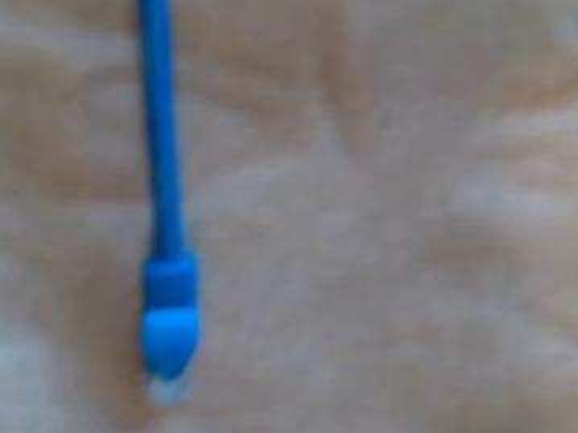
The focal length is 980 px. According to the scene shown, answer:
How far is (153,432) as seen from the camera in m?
0.246

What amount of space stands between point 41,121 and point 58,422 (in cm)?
7.5

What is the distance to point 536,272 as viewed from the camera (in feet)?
0.819

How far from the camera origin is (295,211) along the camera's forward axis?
237 mm

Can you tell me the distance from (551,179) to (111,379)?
117 millimetres

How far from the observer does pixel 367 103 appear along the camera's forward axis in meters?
0.230

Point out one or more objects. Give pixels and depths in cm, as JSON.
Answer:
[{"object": "plug", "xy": [171, 327], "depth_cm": 23.7}]

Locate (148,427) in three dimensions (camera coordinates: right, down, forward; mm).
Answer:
(-35, 53, 245)

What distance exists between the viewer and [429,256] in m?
0.245

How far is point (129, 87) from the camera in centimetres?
22.0

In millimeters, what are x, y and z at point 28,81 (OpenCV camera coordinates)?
(-58, -30, 215)

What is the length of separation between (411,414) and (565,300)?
48 millimetres

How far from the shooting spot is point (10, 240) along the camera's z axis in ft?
0.741

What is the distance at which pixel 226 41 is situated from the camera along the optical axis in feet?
0.719

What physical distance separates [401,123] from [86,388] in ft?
0.328
